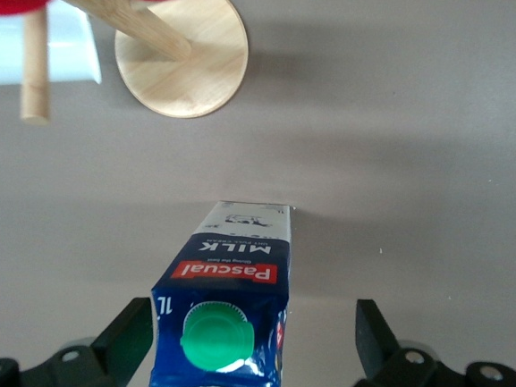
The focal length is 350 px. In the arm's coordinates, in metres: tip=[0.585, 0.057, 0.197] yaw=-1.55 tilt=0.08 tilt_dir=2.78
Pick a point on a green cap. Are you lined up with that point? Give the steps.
Green cap: pixel (217, 339)
Where the gripper would land: (255, 311)
Gap right in the image ≈ -0.017 m
Gap up in the image ≈ -0.011 m
Image right, in the arm's axes = (cos(yaw), sin(yaw)) = (cos(-1.55), sin(-1.55)) = (0.021, -1.000)
Image up, in the arm's axes = (-sin(yaw), cos(yaw)) = (1.000, 0.021)
Move = gap right × image right + gap up × image up = -0.017 × (0.021, -1.000) + (-0.011) × (1.000, 0.021) = (-0.011, 0.017) m
New position = tip + move = (0.585, 0.057) + (-0.011, 0.017) = (0.574, 0.074) m
Distance to move = √((-0.011)² + 0.017²) = 0.02025 m
Lined up (within 0.02 m)? 0.02025 ≥ 0.02, so no
